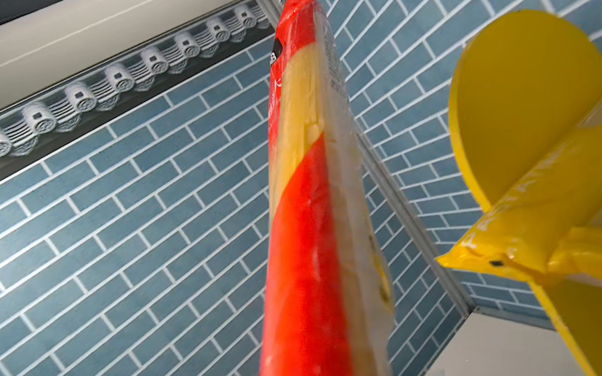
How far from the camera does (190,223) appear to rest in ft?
2.391

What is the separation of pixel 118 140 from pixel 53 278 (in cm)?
25.7

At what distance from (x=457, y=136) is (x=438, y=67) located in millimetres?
348

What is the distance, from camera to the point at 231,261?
29.41 inches

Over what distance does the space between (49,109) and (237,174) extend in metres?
0.364

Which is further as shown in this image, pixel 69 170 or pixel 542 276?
pixel 69 170

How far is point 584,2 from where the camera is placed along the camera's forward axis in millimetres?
375

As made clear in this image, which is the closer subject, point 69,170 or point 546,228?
point 546,228

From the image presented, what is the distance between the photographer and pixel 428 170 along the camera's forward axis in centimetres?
75.0

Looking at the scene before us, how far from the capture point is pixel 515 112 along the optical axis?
0.945 feet

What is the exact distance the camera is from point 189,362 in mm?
700

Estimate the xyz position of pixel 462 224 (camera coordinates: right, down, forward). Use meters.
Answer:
(0.361, 0.075, 0.762)

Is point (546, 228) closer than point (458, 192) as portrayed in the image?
Yes

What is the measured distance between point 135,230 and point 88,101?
25.1 centimetres

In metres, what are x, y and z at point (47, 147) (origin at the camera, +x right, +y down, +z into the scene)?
(-0.465, -0.071, 0.660)

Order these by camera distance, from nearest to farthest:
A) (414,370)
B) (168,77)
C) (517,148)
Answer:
(517,148), (168,77), (414,370)

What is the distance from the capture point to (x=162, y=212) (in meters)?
0.713

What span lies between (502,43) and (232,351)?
686mm

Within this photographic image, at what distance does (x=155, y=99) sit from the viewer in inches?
28.77

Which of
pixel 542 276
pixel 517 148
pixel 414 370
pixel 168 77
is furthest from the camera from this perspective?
pixel 414 370

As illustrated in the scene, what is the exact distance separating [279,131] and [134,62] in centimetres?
74.2

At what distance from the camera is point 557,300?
0.947 feet

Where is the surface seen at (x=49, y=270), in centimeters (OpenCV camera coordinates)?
(-44.5, 13.7, 64.4)
